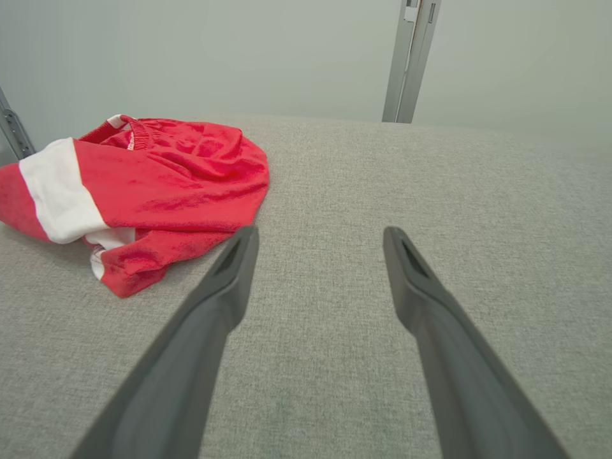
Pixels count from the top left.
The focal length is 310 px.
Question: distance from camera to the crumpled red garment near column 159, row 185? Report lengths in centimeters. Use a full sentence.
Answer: The photo places the crumpled red garment near column 159, row 185 at a depth of 24.4 centimeters.

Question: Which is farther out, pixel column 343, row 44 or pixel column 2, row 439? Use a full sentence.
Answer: Of pixel column 343, row 44 and pixel column 2, row 439, the more distant from the viewpoint is pixel column 343, row 44.

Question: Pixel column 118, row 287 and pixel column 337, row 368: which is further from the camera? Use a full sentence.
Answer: Between pixel column 118, row 287 and pixel column 337, row 368, the object deeper in the scene is pixel column 118, row 287.

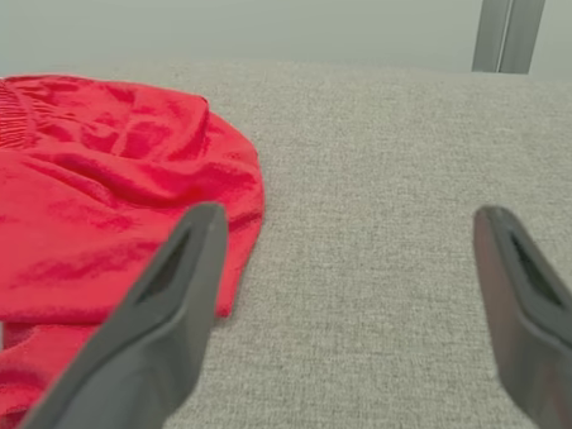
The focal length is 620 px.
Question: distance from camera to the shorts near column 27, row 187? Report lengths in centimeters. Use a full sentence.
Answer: The photo places the shorts near column 27, row 187 at a depth of 26.0 centimeters.

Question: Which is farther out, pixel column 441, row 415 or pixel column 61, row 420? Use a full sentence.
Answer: Of pixel column 441, row 415 and pixel column 61, row 420, the more distant from the viewpoint is pixel column 441, row 415.

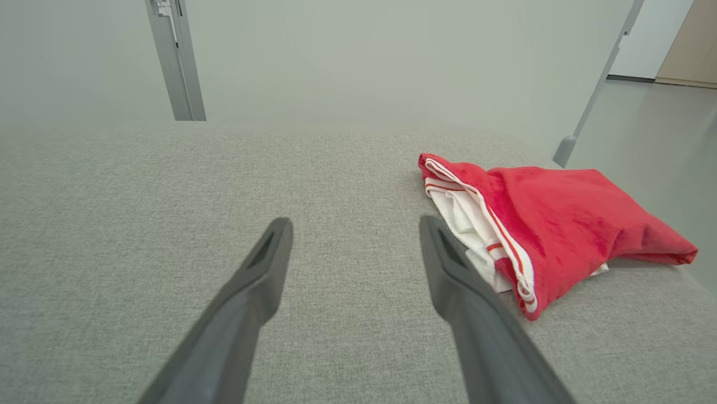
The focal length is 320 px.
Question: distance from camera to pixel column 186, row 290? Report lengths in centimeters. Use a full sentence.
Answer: The photo places pixel column 186, row 290 at a depth of 20.3 centimeters.

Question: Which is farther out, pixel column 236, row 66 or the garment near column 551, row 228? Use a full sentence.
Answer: Of pixel column 236, row 66 and the garment near column 551, row 228, the more distant from the viewpoint is pixel column 236, row 66.

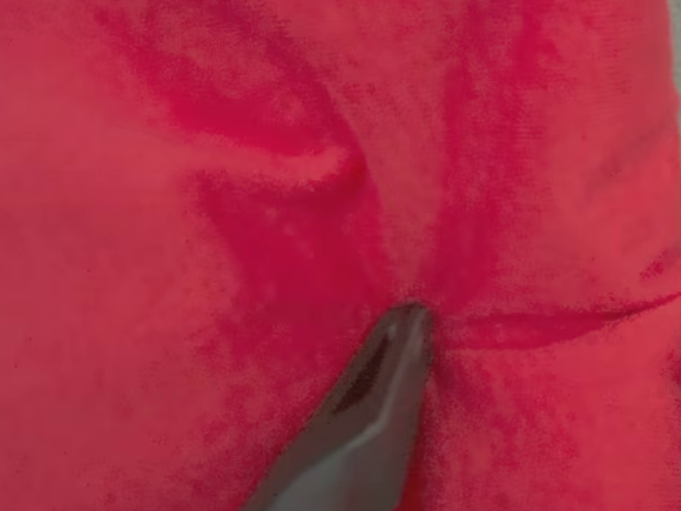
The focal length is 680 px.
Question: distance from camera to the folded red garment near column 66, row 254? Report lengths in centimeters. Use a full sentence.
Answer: The photo places the folded red garment near column 66, row 254 at a depth of 11.9 centimeters.

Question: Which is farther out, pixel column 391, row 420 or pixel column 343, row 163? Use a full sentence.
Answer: Of pixel column 391, row 420 and pixel column 343, row 163, the more distant from the viewpoint is pixel column 343, row 163.

